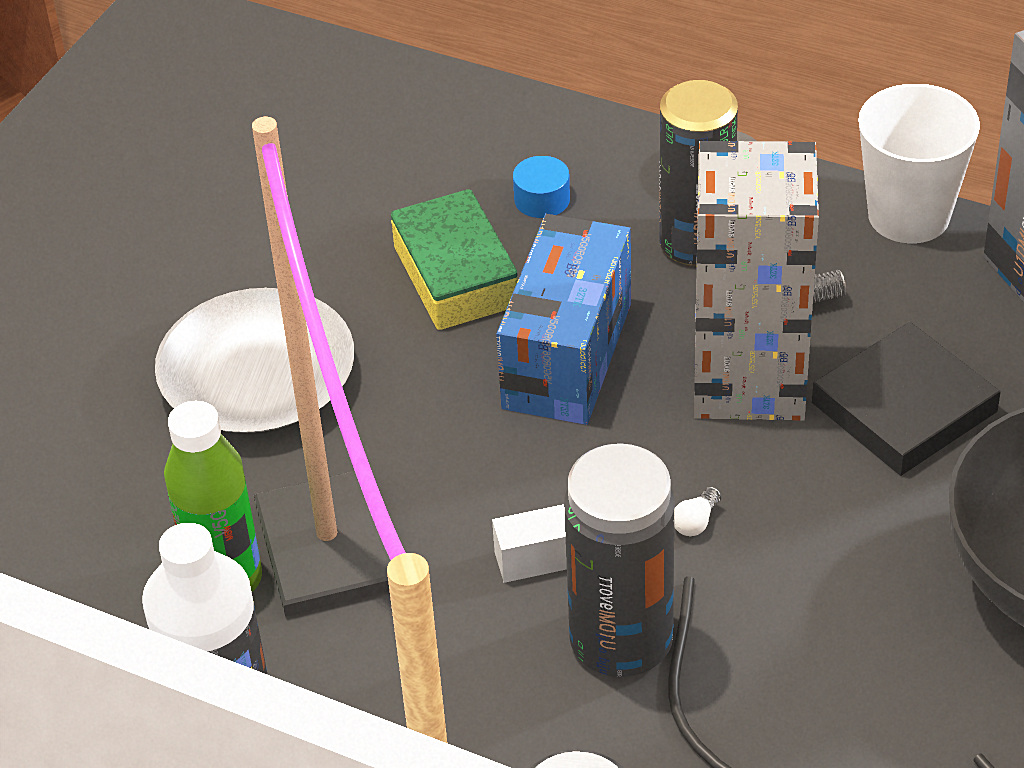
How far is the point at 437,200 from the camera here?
1.718m

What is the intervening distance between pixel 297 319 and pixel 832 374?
1.326ft

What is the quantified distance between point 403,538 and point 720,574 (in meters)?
0.206

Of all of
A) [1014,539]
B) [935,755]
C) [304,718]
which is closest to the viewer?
[304,718]

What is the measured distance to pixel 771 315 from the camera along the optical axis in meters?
1.533

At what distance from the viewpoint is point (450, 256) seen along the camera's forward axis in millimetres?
1677

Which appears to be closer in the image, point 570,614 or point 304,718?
point 304,718

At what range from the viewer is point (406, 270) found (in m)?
1.717

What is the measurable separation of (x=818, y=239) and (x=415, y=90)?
348mm

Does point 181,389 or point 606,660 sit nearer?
point 606,660

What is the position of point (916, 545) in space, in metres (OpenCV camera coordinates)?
(0.258, 0.103, 1.527)

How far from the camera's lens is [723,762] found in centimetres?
141.3

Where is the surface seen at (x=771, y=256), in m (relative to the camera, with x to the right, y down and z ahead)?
(0.162, -0.080, 1.495)

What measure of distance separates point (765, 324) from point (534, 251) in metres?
0.176

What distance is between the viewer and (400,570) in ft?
3.470

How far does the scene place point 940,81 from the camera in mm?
3226

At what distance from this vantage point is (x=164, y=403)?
5.380 feet
